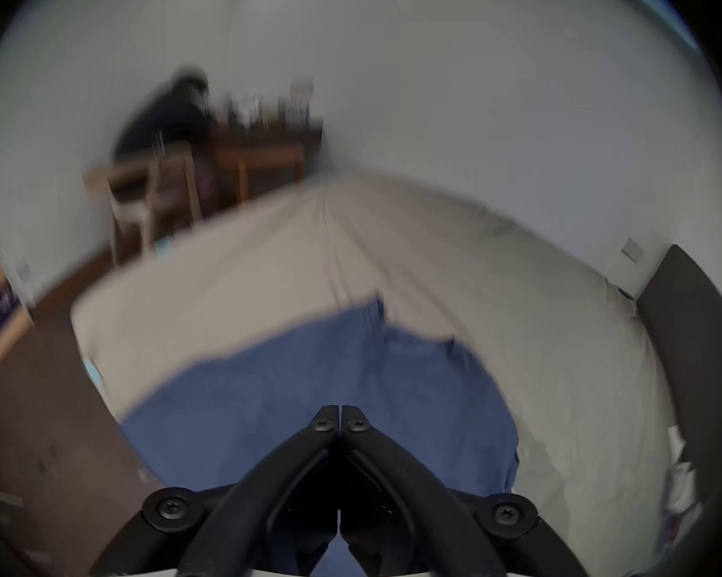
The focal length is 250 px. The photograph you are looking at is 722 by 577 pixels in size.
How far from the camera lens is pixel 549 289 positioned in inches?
26.76

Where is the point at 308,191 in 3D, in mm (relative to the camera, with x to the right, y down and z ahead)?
(-196, -376, 887)

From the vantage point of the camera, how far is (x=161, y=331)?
317 mm

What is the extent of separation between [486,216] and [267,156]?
106.1cm

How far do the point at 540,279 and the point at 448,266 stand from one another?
1.319 feet

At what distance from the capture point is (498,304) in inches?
21.52

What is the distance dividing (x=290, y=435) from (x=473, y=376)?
0.30 meters

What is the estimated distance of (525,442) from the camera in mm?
289

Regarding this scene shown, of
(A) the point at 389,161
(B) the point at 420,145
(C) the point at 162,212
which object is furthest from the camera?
(A) the point at 389,161

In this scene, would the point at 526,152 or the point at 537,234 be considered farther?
the point at 537,234

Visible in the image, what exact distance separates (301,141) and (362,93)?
44.5 centimetres

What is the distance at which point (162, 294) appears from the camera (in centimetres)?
37.5

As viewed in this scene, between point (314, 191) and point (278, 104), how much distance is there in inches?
33.22

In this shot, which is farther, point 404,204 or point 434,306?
point 404,204

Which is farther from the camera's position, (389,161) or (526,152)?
(389,161)

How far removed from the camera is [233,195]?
3.697ft

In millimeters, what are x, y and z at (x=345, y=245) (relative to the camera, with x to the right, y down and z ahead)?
(-38, -108, 610)

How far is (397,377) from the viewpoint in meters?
0.35

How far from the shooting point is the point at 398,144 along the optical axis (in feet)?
3.90

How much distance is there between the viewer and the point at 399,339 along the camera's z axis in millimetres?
406

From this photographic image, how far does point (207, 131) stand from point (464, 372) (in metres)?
1.37

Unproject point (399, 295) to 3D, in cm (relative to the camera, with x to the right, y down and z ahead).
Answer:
(8.0, 1.3, 49.9)

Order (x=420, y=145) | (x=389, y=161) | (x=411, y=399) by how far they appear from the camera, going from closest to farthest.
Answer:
1. (x=411, y=399)
2. (x=420, y=145)
3. (x=389, y=161)
